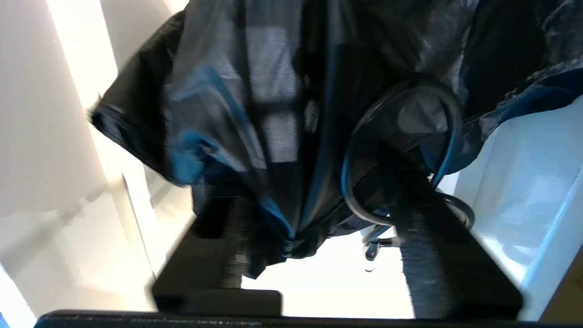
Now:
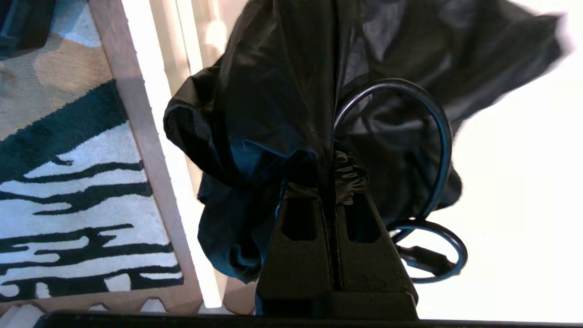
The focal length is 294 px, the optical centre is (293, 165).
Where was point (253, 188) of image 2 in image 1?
moved
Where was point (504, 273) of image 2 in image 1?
out of view
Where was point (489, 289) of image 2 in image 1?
out of view
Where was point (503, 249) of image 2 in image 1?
out of view
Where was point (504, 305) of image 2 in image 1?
out of view
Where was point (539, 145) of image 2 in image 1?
out of view
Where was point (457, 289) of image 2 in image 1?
out of view
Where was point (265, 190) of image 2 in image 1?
moved
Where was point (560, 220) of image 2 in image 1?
out of view
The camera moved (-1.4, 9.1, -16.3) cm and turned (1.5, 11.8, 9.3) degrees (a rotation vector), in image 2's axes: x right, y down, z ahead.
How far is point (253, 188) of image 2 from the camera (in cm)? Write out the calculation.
Same point in image 1: it moved, so can't triangulate
Depth by eye ~ 13.5 cm
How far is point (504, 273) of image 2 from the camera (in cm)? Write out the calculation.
Same point in image 1: out of view, so can't triangulate
Depth by eye ~ 32.0 cm
